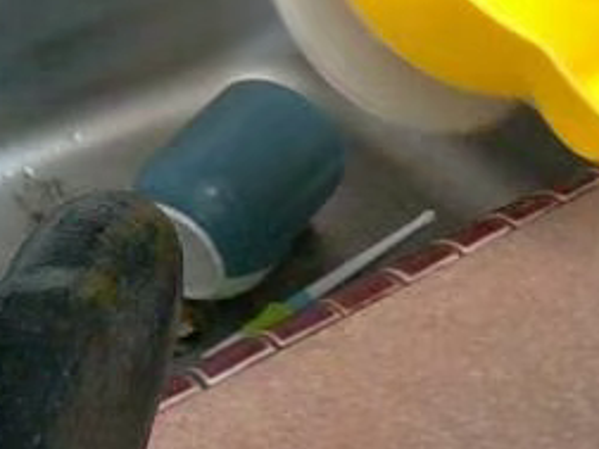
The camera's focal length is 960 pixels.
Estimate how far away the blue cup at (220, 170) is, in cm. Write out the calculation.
Physical span ≈ 7.3 cm
Endpoints: (180, 130), (291, 241)
Apparent span = sqrt((291 - 180)^2 + (241 - 130)^2) = 157 px
Depth = focal length * physical span / apparent span = 960 * 7.3 / 157 = 44.6 cm
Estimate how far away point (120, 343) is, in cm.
8.2
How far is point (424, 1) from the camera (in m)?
0.218
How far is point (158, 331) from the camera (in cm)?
9.4
